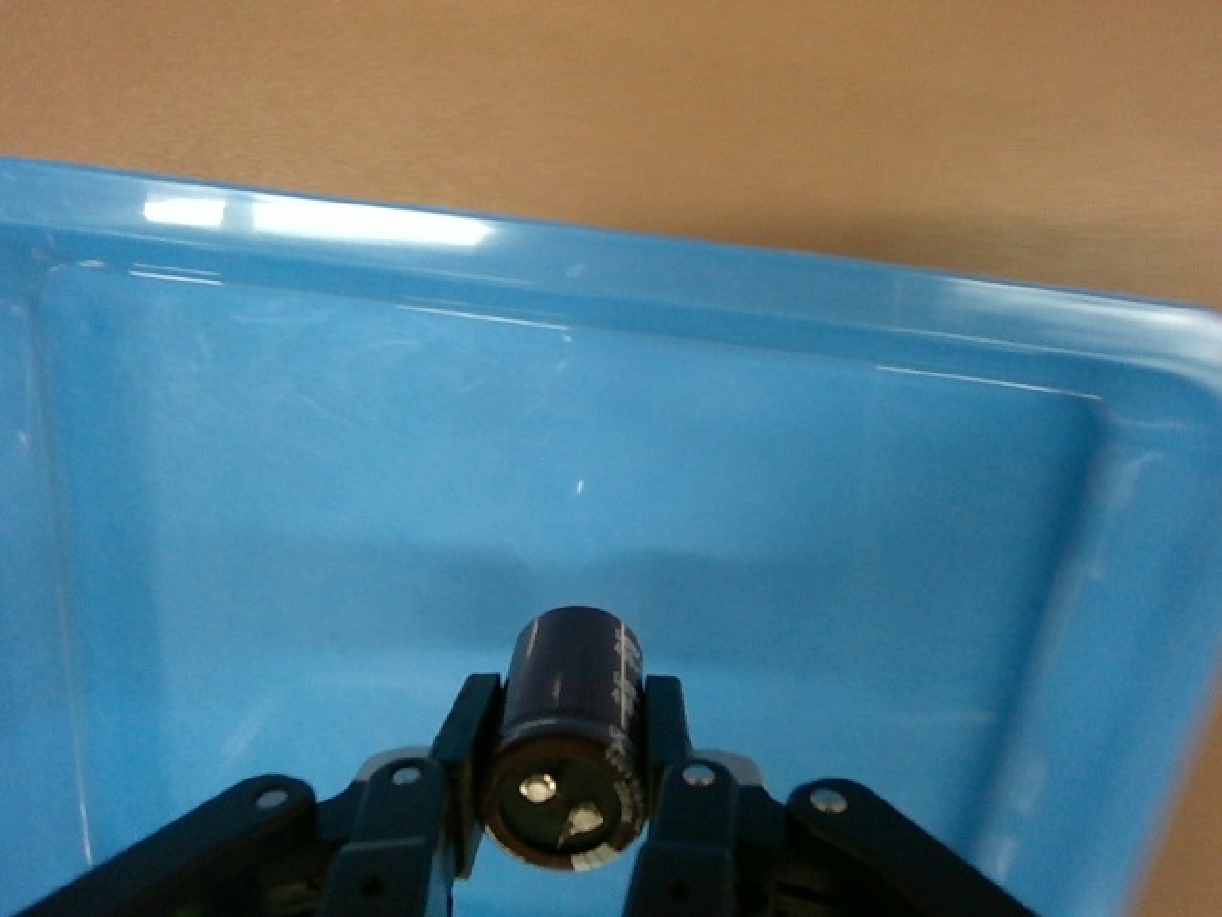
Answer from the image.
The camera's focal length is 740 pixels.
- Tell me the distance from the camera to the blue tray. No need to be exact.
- approximately 198mm
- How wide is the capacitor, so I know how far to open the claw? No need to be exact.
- approximately 24mm
